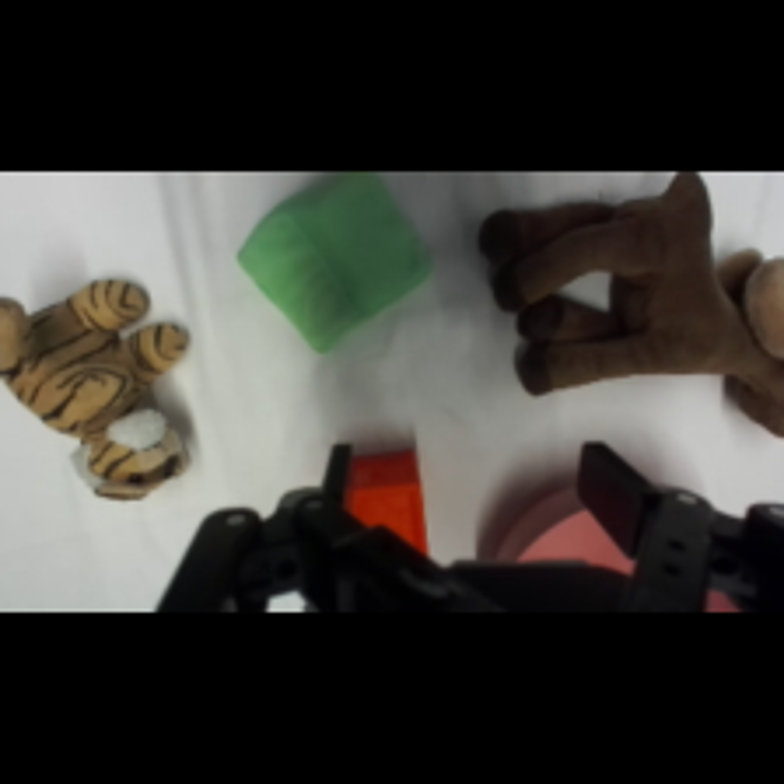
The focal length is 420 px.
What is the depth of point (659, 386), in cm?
30.2
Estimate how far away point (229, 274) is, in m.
0.277
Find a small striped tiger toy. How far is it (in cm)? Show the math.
Position in the image: (68, 362)
Endpoints: (94, 285), (94, 484)
Size in the image = 484 - 285 = 199 px
True size ≈ 12.2 cm
Distance from the camera = focal length * true size / size in the image = 420 * 12.2 / 199 = 25.7 cm
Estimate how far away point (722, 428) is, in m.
0.311
